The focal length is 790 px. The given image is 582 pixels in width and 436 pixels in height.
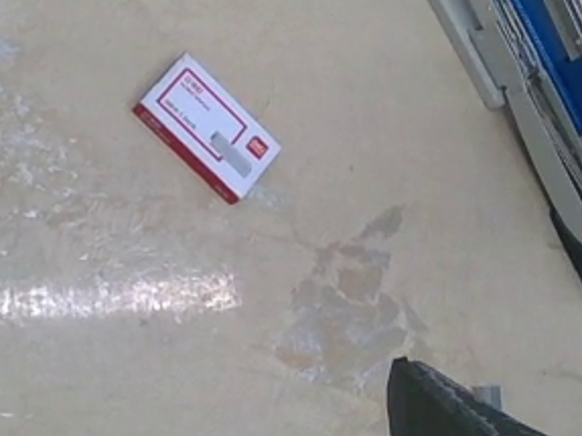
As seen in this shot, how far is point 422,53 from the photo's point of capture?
488 millimetres

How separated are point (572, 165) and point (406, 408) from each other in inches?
15.46

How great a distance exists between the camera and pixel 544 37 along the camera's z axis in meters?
0.533

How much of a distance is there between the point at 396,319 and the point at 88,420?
17.9 cm

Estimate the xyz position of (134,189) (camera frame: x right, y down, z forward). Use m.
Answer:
(-0.074, -0.013, 0.370)

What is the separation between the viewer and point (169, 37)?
39.8 cm

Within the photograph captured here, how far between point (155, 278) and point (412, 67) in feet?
0.695

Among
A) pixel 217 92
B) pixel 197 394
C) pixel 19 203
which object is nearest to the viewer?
pixel 19 203

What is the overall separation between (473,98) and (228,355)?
235 mm

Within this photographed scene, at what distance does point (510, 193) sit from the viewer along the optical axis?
50.1 centimetres

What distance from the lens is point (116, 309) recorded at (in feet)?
1.158

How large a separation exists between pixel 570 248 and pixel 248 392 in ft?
0.797

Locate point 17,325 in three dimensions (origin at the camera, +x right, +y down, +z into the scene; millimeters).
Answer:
(-118, 46, 328)

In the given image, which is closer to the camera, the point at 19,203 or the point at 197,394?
the point at 19,203

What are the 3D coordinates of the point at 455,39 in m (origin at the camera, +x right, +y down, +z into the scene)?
(0.099, -0.109, 0.501)

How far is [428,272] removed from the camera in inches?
17.86

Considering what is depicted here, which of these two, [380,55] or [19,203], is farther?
[380,55]

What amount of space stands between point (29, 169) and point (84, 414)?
0.112 meters

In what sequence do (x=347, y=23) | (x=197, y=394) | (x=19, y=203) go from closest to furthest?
(x=19, y=203) → (x=197, y=394) → (x=347, y=23)

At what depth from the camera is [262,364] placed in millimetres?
386

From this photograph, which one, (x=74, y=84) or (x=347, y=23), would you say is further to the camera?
(x=347, y=23)

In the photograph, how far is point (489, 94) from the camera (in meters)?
0.501

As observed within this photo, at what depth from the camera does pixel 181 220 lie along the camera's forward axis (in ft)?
1.245
